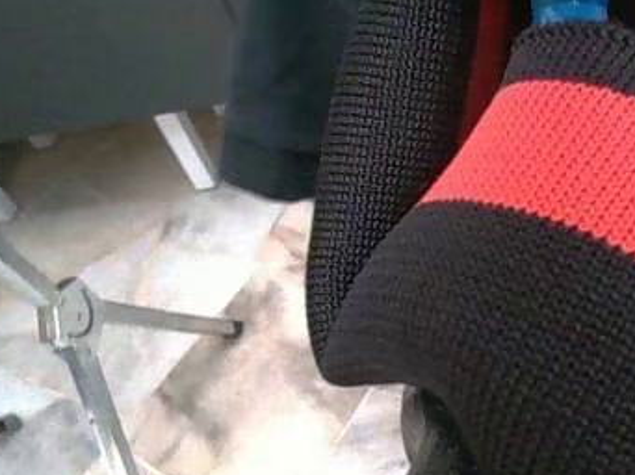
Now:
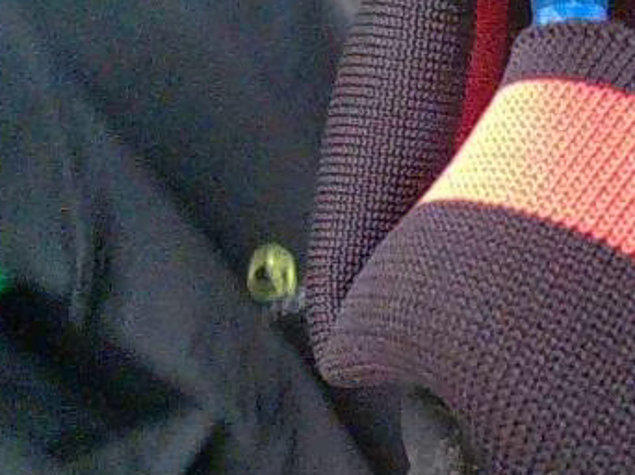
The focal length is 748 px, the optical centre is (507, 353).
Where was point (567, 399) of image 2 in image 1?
moved
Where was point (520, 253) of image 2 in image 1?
moved
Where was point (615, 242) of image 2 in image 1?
moved
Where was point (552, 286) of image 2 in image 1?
moved
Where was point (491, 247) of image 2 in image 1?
moved
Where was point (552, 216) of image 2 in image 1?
moved
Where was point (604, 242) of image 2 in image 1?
moved
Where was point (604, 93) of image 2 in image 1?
moved
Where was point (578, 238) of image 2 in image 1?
moved
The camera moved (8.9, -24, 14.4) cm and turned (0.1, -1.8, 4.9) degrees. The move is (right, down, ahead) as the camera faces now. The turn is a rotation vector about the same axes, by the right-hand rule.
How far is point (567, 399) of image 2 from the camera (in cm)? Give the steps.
Same point in image 1: it moved, so can't triangulate
Depth: about 5.8 cm
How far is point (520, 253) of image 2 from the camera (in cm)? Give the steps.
Same point in image 1: it moved, so can't triangulate
Depth: about 6.2 cm
